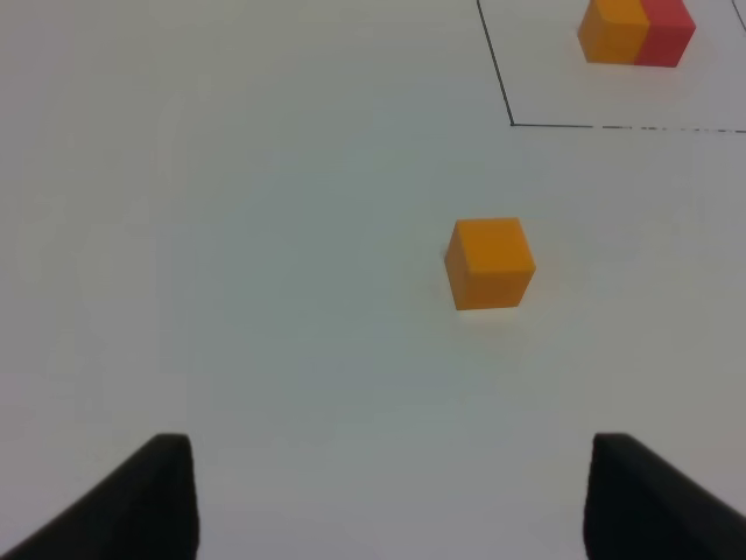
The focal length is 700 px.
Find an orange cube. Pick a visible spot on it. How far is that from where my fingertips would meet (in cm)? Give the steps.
Where the fingertips would meet: at (398, 456), depth ≈ 12.4 cm
Orange cube: at (491, 267), depth ≈ 40.8 cm
Forward = object depth - fingertip depth = 40.8 - 12.4 = 28.4 cm
Right of the fingertips ≈ 6.1 cm
Down from the fingertips ≈ -4.0 cm
Total distance = √(forward² + right² + down²) = √(28.4² + 6.1² + (-4.0)²) = 29.3 cm
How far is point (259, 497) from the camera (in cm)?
35.5
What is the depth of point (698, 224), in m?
0.506
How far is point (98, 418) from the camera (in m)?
0.370
